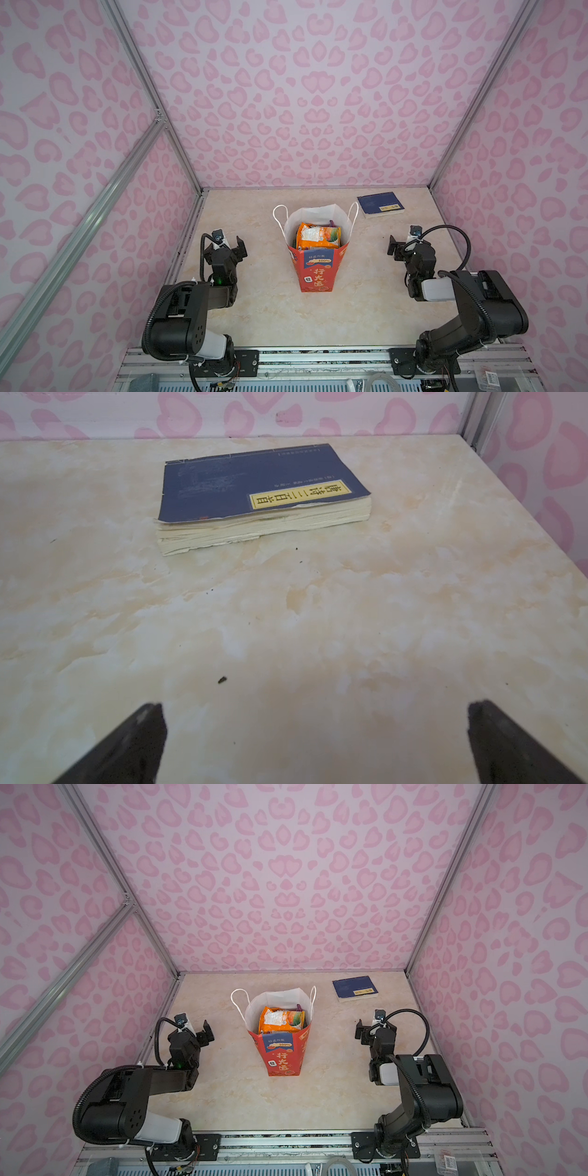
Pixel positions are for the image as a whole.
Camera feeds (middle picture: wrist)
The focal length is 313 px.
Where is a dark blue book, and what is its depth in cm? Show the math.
Position in the image: (257, 488)
Endpoints: (159, 509), (356, 476)
Apparent size = sqrt((356 - 159)^2 + (509 - 476)^2) = 200 px
Real size: about 18.5 cm
Distance = focal length * real size / apparent size = 313 * 18.5 / 200 = 29.0 cm
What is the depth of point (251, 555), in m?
0.260
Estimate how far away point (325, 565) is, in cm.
25.6
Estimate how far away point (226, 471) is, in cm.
32.4
